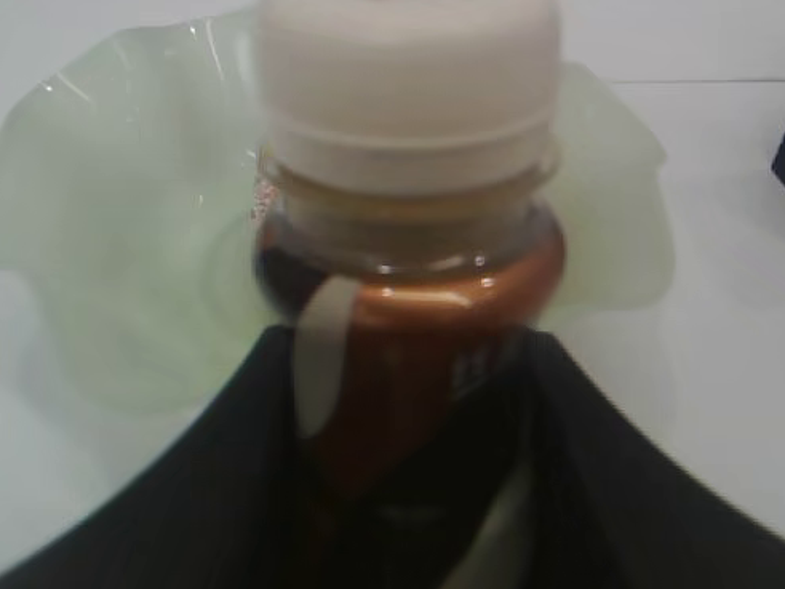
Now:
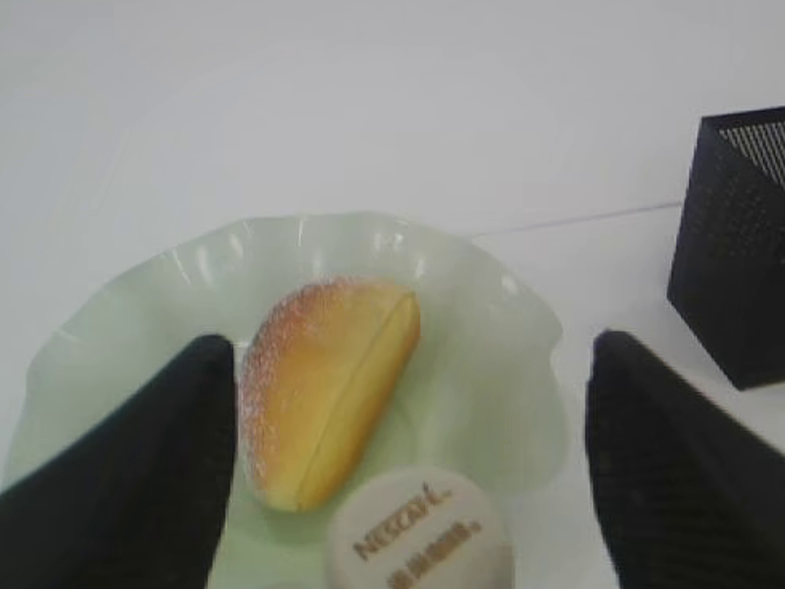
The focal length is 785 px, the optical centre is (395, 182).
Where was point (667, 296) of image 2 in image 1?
[772, 167]
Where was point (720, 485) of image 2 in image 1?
on the gripper
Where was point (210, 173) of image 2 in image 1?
out of view
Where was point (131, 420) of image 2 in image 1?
on the gripper
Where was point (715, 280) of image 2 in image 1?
out of view
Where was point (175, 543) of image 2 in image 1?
on the gripper
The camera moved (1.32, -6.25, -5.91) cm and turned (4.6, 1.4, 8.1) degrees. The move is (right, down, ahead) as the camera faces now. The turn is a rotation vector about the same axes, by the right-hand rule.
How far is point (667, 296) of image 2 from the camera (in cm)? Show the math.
Match in image 1: (772, 167)
Lens distortion: small
Without the rotation = (772, 167) rotated by (-4.6, -1.4, -8.1) degrees = (747, 179)
Parallax in y = 179 - 296 = -117 px
Pixels from centre = 179 - 182 = -3 px
Depth = (focal length * move down - pixels from centre * move ahead) / parallax = (785 * (-6.25) - (-3) * (-5.91)) / (-117) = (-4906.25 - 17.73) / (-117) = -4923.98 / (-117) = 42.1 cm
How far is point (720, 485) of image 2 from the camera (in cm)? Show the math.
Match in image 1: it moves with the camera, so can't triangulate
Depth ~ 7.8 cm
